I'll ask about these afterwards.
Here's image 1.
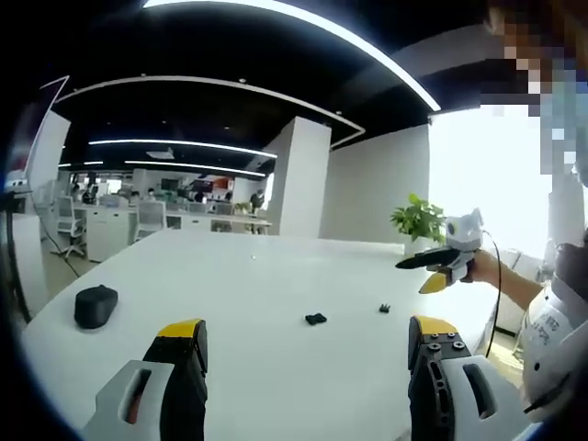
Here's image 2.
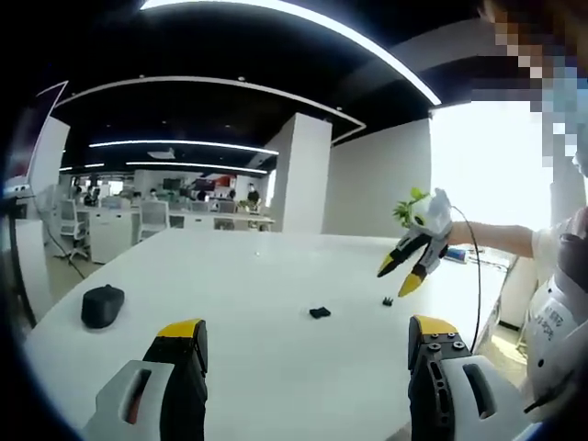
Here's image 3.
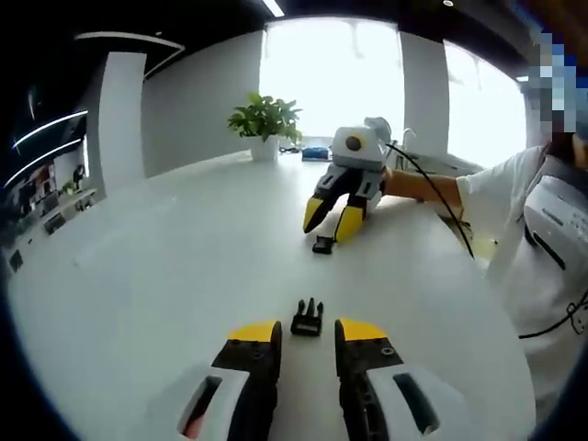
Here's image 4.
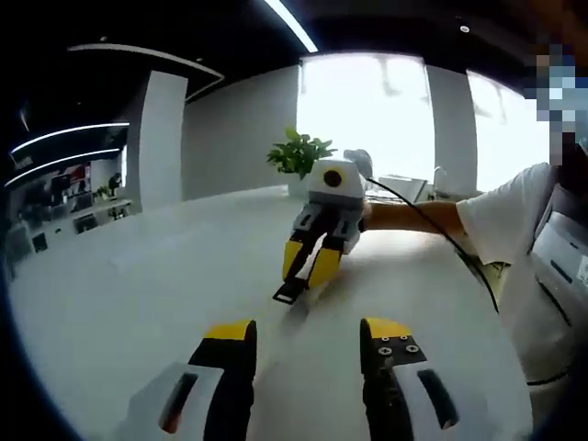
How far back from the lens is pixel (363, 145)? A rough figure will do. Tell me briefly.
The z-distance from the camera to pixel (363, 145) is 2123 mm.

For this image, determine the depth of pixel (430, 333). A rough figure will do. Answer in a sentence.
As far as I can tell, pixel (430, 333) is 144 mm from the camera.

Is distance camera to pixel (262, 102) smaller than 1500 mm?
No.

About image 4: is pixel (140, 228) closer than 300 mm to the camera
No.

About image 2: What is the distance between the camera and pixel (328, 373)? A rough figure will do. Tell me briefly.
The range from the camera to pixel (328, 373) is 159 mm.

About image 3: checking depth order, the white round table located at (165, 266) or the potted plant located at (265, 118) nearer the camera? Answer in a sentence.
Between the white round table located at (165, 266) and the potted plant located at (265, 118), the one that comes first in depth is the white round table.

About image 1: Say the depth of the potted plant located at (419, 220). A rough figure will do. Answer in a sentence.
The picture puts the potted plant located at (419, 220) at a depth of 960 mm.

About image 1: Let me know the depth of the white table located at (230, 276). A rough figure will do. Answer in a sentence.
The distance from the camera to the white table located at (230, 276) is 419 mm.

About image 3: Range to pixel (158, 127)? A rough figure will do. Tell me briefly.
Pixel (158, 127) is at a depth of 2488 mm.

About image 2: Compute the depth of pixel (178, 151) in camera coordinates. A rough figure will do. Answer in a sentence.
As far as I can tell, pixel (178, 151) is 4663 mm from the camera.

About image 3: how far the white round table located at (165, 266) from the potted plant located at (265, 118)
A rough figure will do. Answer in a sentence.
The 3D distance between the white round table located at (165, 266) and the potted plant located at (265, 118) comes to 841 mm.

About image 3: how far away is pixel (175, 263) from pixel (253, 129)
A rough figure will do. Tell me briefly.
The distance separating pixel (253, 129) and pixel (175, 263) is roughly 793 mm.

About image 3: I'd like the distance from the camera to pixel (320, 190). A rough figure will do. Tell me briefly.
The distance from the camera to pixel (320, 190) is 269 mm.

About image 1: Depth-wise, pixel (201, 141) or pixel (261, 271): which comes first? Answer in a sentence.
Weighing pixel (201, 141) against pixel (261, 271) for camera distance, the nearer is pixel (261, 271).

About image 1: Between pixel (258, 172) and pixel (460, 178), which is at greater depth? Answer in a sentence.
When pixel (258, 172) and pixel (460, 178) are compared by camera distance, the farther is pixel (258, 172).

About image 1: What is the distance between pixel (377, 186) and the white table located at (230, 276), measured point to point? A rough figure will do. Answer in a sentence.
The distance separating pixel (377, 186) and the white table located at (230, 276) is roughly 3339 mm.

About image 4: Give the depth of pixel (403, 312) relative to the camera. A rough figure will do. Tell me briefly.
The distance from the camera to pixel (403, 312) is 180 mm.

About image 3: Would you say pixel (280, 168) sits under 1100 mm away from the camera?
Yes.

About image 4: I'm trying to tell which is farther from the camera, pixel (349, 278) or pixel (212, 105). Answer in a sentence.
Of pixel (349, 278) and pixel (212, 105), the more distant from the viewpoint is pixel (212, 105).

